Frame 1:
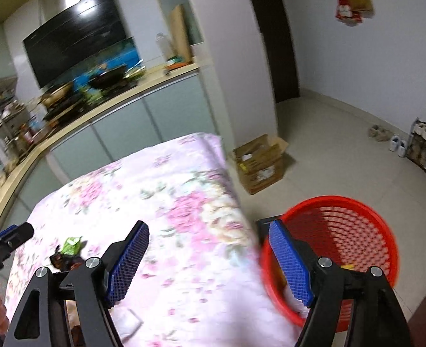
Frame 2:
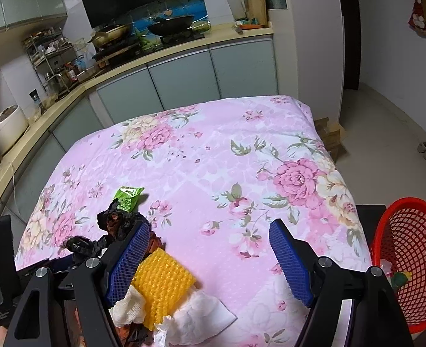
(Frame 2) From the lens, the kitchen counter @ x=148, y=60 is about 0.934 meters away.
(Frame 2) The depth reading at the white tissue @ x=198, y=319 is 0.149 meters.
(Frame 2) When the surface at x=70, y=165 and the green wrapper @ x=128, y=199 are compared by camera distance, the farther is the surface at x=70, y=165.
